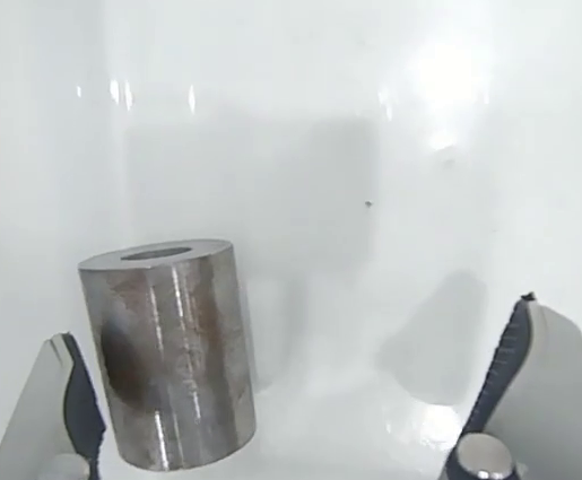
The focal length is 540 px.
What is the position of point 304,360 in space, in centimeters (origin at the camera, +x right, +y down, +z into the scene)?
(0.3, 3.5, 15.3)

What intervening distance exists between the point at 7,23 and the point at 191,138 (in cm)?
5.7

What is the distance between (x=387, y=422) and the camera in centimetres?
15.2

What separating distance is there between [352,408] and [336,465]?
0.066ft

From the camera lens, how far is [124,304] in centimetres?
11.4

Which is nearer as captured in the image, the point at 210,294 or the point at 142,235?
the point at 210,294

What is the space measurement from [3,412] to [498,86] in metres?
0.18

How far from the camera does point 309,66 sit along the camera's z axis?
0.461 feet

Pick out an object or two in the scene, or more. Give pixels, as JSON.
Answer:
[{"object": "short steel sleeve", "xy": [167, 367]}]

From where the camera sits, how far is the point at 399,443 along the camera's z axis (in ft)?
0.50

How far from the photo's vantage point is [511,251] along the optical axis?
14.0cm

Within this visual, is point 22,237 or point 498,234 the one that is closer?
point 498,234

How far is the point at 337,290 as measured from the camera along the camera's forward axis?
0.15 m

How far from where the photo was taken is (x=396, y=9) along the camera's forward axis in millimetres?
135

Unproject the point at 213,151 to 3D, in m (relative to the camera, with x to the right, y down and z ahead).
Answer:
(-0.021, -0.023, 0.148)

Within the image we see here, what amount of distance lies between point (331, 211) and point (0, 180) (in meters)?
0.10

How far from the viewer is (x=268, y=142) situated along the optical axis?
145 mm

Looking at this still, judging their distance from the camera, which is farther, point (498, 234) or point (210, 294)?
point (498, 234)
